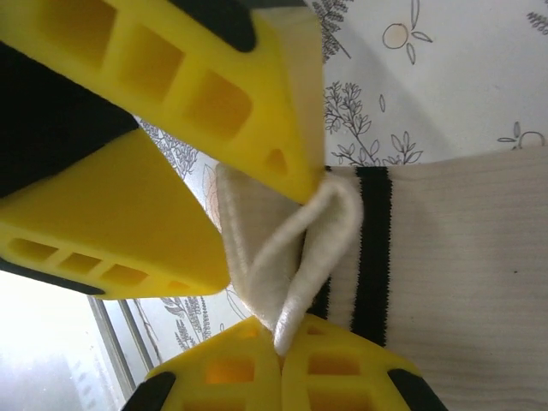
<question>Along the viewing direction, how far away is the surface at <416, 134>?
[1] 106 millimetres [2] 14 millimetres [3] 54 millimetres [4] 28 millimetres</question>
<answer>1</answer>
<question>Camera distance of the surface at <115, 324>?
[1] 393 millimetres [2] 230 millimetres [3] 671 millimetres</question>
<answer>2</answer>
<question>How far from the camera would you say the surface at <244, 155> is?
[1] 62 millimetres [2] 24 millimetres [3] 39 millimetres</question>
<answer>1</answer>
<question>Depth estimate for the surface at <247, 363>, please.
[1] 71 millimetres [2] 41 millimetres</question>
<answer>1</answer>
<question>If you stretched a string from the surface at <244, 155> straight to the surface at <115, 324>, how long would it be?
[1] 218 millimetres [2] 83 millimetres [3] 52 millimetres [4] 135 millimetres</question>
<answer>1</answer>
